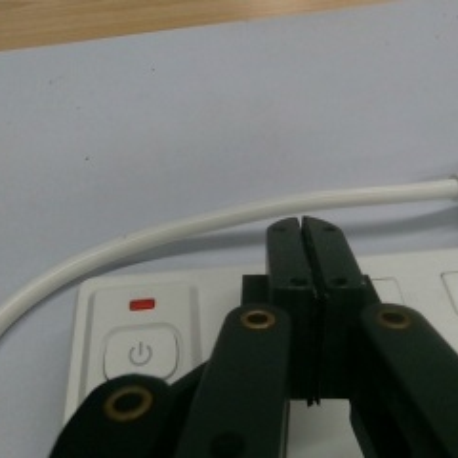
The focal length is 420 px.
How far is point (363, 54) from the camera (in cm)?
23.0
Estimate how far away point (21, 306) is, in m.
0.133
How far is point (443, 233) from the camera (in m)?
0.166
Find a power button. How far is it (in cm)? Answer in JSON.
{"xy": [140, 346], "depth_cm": 10.6}
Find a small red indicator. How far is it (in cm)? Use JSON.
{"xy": [140, 304], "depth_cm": 11.3}
